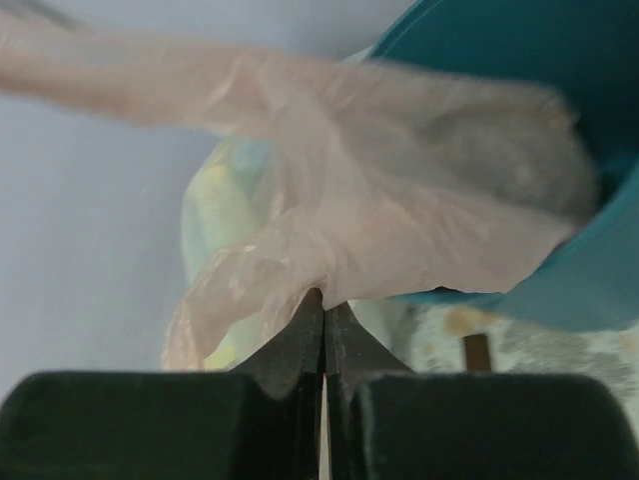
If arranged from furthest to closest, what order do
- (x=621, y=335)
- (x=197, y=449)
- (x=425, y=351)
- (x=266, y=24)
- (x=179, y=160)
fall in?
1. (x=179, y=160)
2. (x=266, y=24)
3. (x=425, y=351)
4. (x=621, y=335)
5. (x=197, y=449)

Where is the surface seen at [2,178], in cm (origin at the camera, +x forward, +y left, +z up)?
(58.7, 42.9, 8.3)

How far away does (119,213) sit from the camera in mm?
689

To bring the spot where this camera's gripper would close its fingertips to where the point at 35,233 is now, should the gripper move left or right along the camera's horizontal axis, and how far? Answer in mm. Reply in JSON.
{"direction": "left", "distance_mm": 400}

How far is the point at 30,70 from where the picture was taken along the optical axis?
18.9 centimetres

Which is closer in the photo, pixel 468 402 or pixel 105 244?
pixel 468 402

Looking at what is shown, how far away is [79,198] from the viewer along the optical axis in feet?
2.133

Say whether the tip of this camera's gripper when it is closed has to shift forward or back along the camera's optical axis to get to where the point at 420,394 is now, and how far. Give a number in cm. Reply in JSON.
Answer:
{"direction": "back", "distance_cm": 11.7}

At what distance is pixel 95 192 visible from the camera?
2.189ft

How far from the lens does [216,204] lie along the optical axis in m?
0.511

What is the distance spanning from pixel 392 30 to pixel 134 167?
516 millimetres

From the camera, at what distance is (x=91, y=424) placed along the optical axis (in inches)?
1.22

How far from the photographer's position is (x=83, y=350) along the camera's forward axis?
634 millimetres

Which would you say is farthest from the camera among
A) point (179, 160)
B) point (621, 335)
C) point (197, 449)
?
point (179, 160)

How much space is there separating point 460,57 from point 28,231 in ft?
1.943

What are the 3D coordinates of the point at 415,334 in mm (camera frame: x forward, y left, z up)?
(567, -127, -125)

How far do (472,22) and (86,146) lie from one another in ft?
1.904

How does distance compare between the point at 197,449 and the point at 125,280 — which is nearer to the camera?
the point at 197,449

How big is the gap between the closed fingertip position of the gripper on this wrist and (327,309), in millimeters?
28

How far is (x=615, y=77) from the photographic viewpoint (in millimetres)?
325

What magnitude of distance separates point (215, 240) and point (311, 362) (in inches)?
17.66

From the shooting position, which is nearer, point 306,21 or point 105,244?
point 306,21

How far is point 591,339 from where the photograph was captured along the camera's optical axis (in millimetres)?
415

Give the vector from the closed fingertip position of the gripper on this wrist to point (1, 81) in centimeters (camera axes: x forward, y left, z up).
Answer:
(4.3, 14.2, 9.0)

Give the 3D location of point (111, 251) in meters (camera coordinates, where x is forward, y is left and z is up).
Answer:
(0.674, 0.323, -0.018)

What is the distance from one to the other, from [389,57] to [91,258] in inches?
20.83

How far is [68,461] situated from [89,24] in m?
0.772
